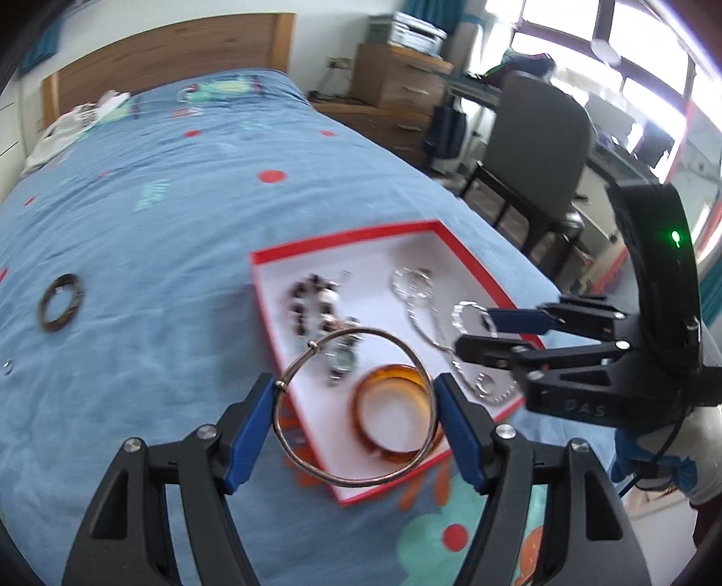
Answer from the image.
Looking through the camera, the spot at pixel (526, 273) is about 33.9 cm away.
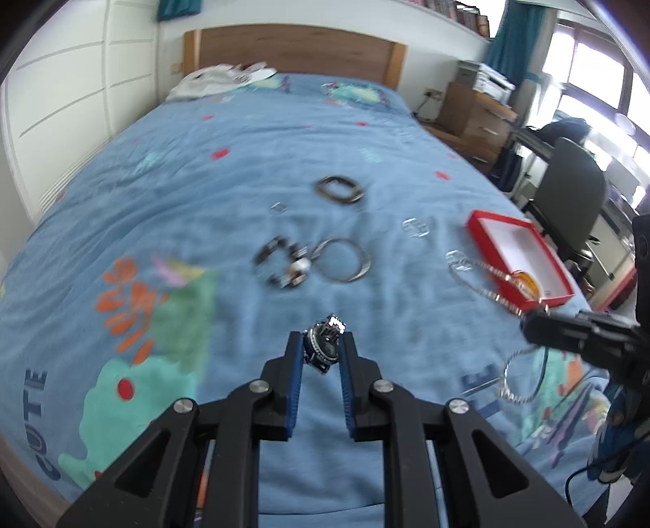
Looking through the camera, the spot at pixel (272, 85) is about 104.9 cm away.
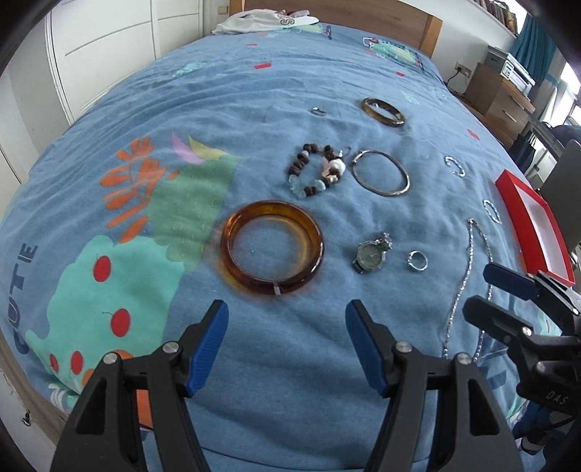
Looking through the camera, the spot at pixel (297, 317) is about 14.1 cm away.
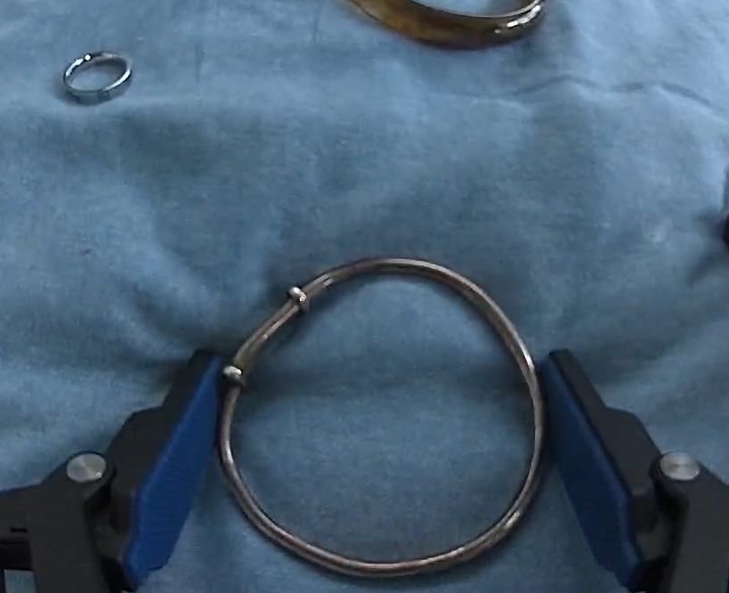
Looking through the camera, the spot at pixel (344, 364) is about 11.0 cm away.
